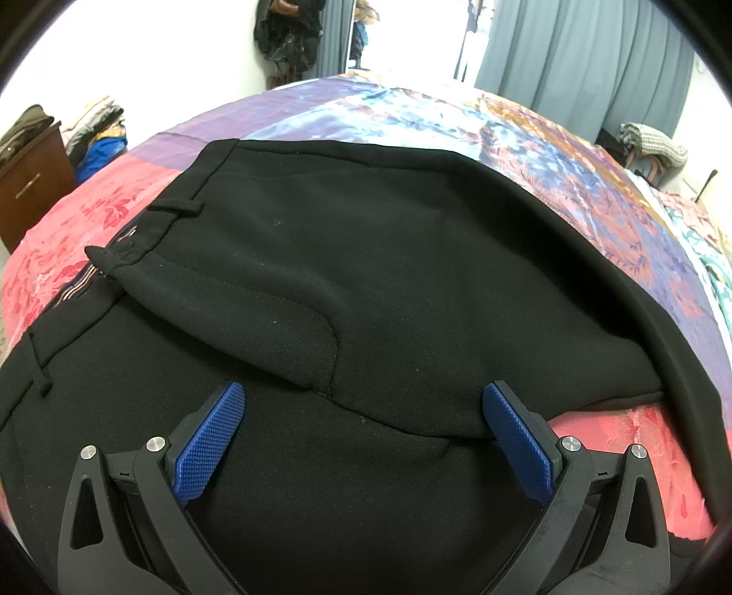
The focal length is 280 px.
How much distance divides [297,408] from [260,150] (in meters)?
0.215

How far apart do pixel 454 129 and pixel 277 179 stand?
1.133 feet

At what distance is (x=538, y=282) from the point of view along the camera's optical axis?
0.488ft

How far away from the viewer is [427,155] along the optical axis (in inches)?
7.87

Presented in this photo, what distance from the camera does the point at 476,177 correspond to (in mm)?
176

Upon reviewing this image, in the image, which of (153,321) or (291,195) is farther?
(291,195)

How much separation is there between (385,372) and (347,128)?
315mm

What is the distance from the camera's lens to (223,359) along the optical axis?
109 millimetres

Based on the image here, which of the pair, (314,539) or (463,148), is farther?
(463,148)

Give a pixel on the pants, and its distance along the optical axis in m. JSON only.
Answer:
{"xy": [389, 284], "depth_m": 0.136}

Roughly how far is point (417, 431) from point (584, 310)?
0.136 m

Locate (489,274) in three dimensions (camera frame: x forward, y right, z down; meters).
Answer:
(0.148, 0.072, -0.017)

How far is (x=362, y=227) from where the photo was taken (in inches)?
6.33

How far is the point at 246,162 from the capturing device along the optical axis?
20.0cm

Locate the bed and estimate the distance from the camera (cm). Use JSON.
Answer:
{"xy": [411, 119], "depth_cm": 37.3}

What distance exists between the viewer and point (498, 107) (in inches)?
28.05

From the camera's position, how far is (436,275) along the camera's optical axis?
144 mm

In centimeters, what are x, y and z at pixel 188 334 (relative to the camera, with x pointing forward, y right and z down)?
(11.4, -8.1, 1.4)
